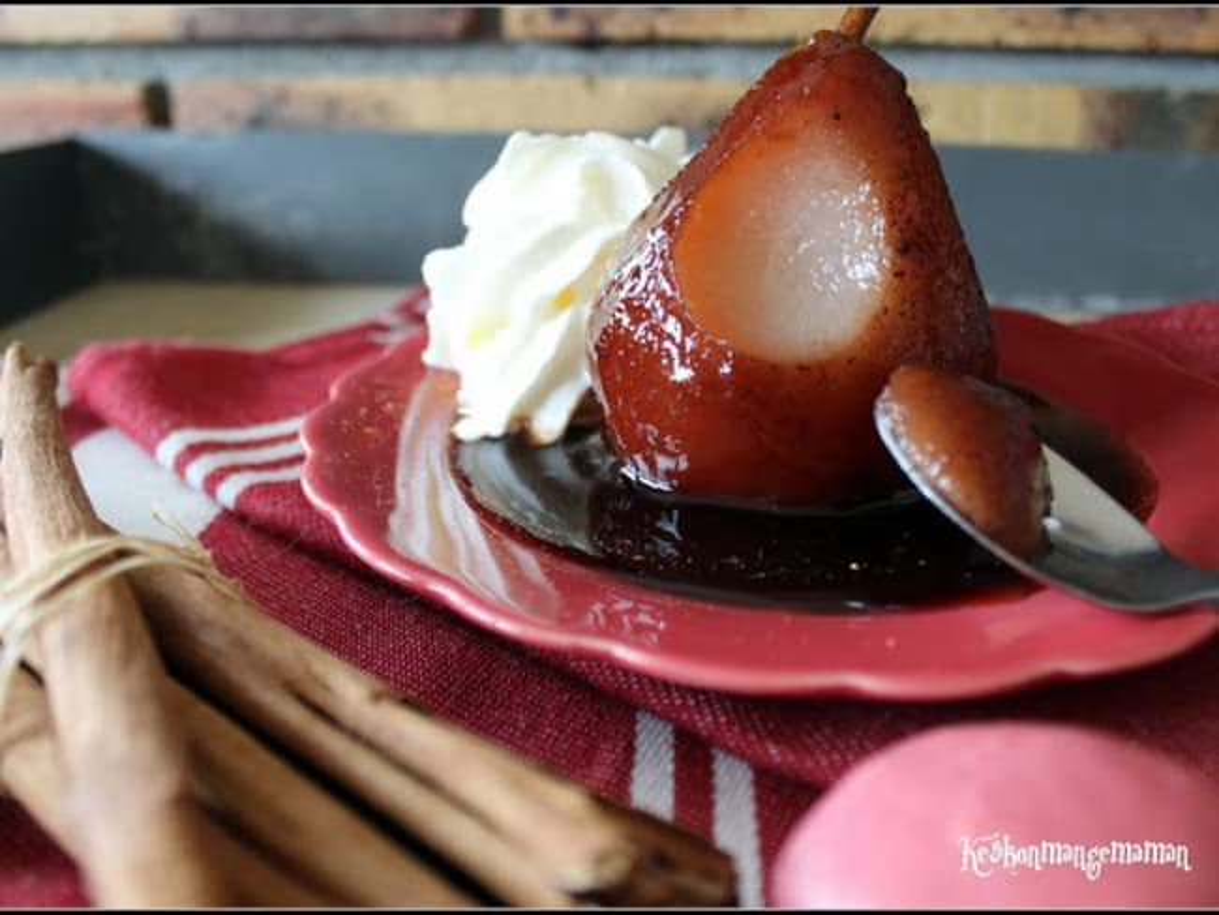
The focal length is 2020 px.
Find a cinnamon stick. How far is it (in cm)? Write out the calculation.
Location: (428, 765)
Edge pixels: (130, 574), (726, 900)
Span in the image = √((726 - 130)² + (900 - 574)²) = 679 px
Actual span ≈ 7.6 cm
Depth = focal length × actual span / span in the image = 2020 × 7.6 / 679 = 22.6 cm
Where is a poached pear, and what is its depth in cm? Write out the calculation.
Location: (786, 291)
Edge pixels: (689, 494), (891, 66)
Span in the image = √((891 - 689)² + (494 - 66)²) = 473 px
Actual span ≈ 6.8 cm
Depth = focal length × actual span / span in the image = 2020 × 6.8 / 473 = 29.0 cm
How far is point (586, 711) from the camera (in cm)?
26.3
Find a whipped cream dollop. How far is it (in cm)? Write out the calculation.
Location: (535, 274)
Edge pixels: (464, 439), (599, 132)
Span in the image = √((599 - 464)² + (439 - 132)²) = 335 px
Actual span ≈ 5.7 cm
Depth = focal length × actual span / span in the image = 2020 × 5.7 / 335 = 34.4 cm
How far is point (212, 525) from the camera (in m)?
0.315
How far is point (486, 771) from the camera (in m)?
0.226
